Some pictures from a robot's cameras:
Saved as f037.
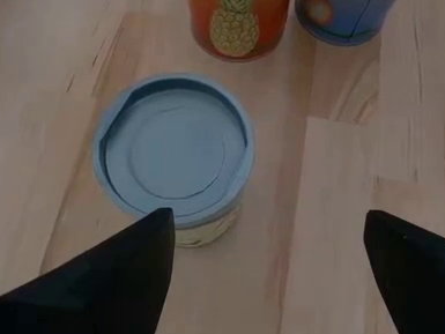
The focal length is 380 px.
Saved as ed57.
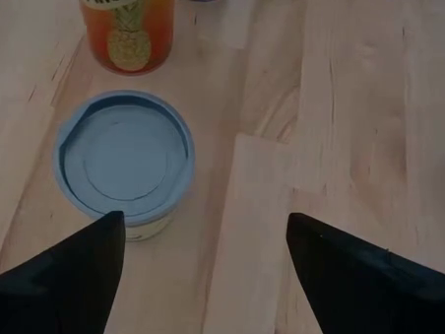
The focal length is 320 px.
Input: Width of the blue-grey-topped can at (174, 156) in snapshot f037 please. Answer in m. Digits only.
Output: 0.065
